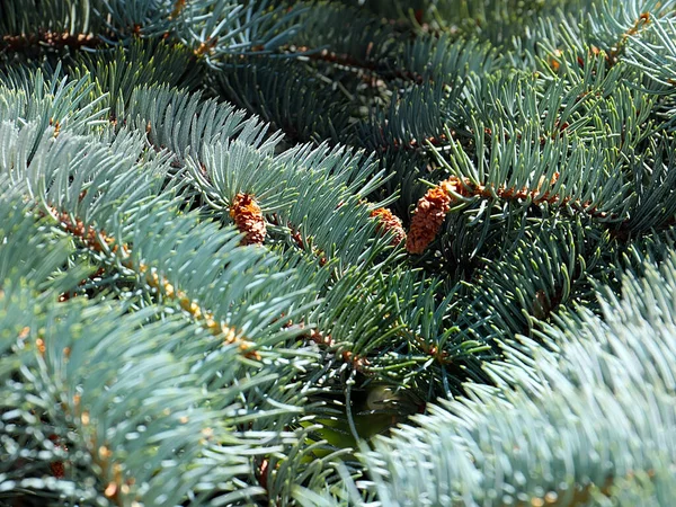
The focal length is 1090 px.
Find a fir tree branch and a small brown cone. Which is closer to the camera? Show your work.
Fir tree branch: pixel (151, 279), depth ≈ 34.4 cm
Small brown cone: pixel (430, 215), depth ≈ 38.8 cm
Depths: 34.4 < 38.8
Closer to the camera: fir tree branch
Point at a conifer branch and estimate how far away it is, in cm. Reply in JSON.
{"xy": [469, 189], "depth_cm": 39.3}
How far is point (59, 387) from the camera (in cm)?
30.1
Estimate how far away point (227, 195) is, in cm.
39.1
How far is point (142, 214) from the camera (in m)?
0.351
